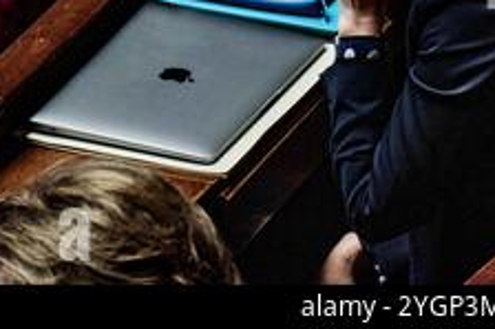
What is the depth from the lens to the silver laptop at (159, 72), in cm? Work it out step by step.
Edge pixels: (31, 123), (325, 41)
Real size across the line of sight ≈ 40.5 cm
Size in pixels = √((325 - 31)² + (123 - 41)²) = 305 px
Focal length ≈ 5360 px
Depth = focal length · real size / size in pixels = 5360 · 40.5 / 305 = 711.7 cm
